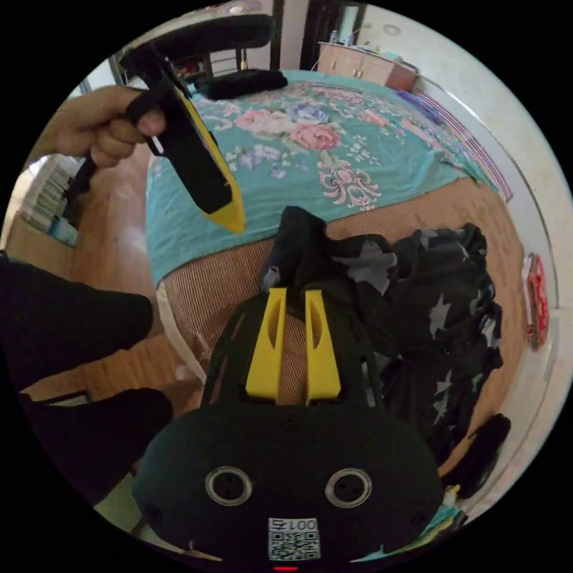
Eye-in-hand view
Of pixel (209,335) and pixel (320,185), which lies nearer to the camera?
[A] pixel (209,335)
[B] pixel (320,185)
[A] pixel (209,335)
Of pixel (296,173) and pixel (260,369), which lies nearer to the camera?
[A] pixel (260,369)
[B] pixel (296,173)
[A] pixel (260,369)
Of pixel (419,205) and pixel (273,187), which lies nearer to the camera?
[A] pixel (419,205)
[B] pixel (273,187)
[B] pixel (273,187)
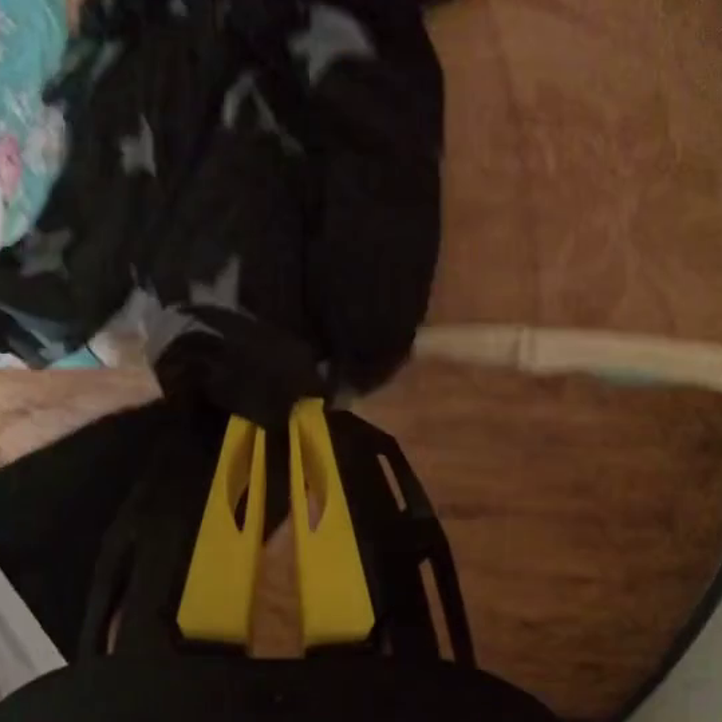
Of pixel (579,591) and pixel (457,133), which lies nearer to the camera?
[A] pixel (579,591)
[B] pixel (457,133)
[B] pixel (457,133)
Of pixel (559,579) and pixel (474,233), which lies nearer to the camera?
[A] pixel (559,579)
[B] pixel (474,233)
[B] pixel (474,233)
Of pixel (38,180) and pixel (579,322), which lies nearer to the camera?
[A] pixel (579,322)
[B] pixel (38,180)
[A] pixel (579,322)
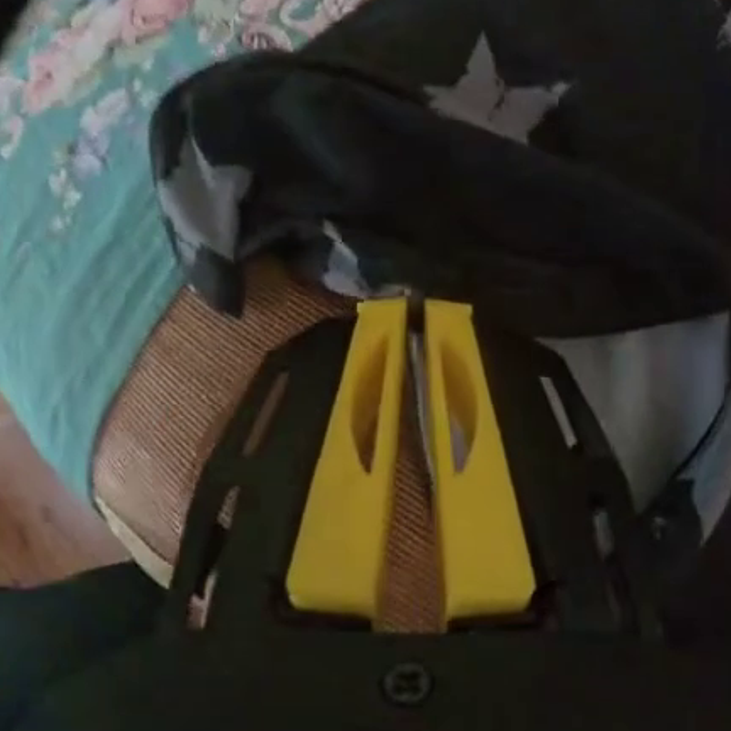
Of pixel (136,479) and pixel (2,148), which lies nearer to the camera?
[A] pixel (136,479)
[B] pixel (2,148)
[A] pixel (136,479)
Of pixel (168,49) and pixel (53,16), which lies nearer to the camera?
[A] pixel (168,49)
[B] pixel (53,16)
[A] pixel (168,49)
Of pixel (78,58) and pixel (170,276), which lies nearer to the camera?
[A] pixel (78,58)
[B] pixel (170,276)
[B] pixel (170,276)
